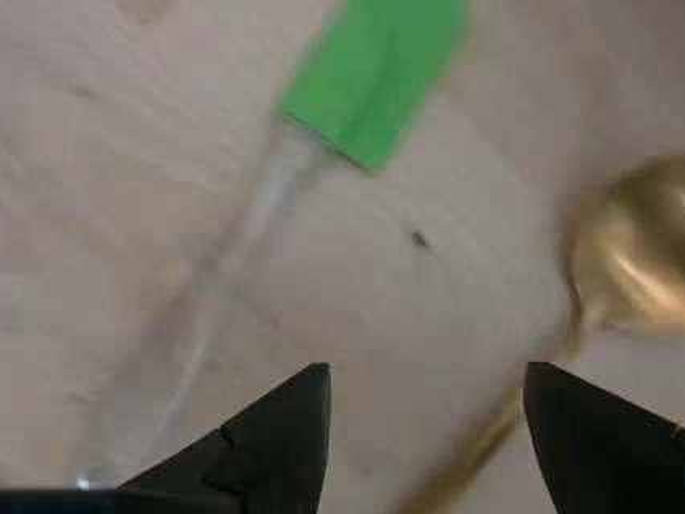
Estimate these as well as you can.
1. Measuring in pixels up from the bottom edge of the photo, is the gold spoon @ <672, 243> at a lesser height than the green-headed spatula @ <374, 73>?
Yes
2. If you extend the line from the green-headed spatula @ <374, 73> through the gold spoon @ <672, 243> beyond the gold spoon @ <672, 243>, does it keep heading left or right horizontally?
Right
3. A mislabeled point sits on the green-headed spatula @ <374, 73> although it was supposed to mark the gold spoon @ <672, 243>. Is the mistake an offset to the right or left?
Left
